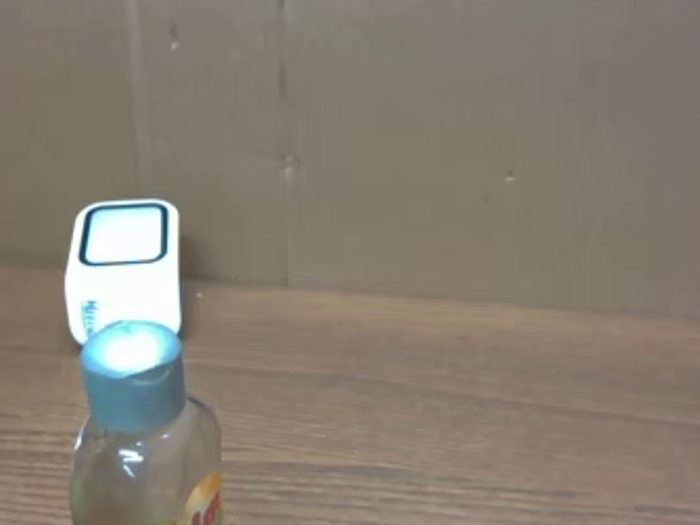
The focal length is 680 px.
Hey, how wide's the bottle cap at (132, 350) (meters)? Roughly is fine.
0.03 meters.
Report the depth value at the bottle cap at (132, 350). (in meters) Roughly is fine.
0.21 meters.
